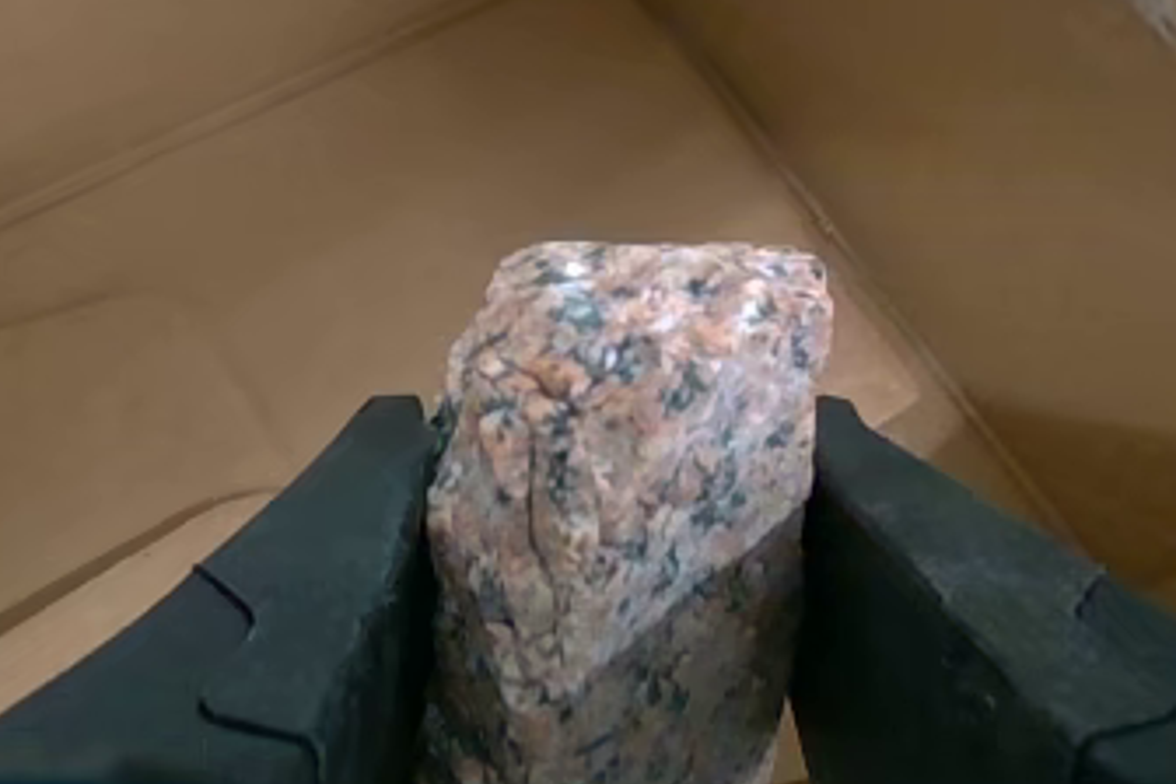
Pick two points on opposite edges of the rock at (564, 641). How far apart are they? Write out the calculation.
Actual size ≈ 2.4 cm
Endpoints: (439, 627), (790, 667)
Apparent size = √((790 − 439)² + (667 − 627)²) = 353 px
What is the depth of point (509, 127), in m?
0.298
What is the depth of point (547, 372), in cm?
8.7
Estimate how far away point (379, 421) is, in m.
0.101
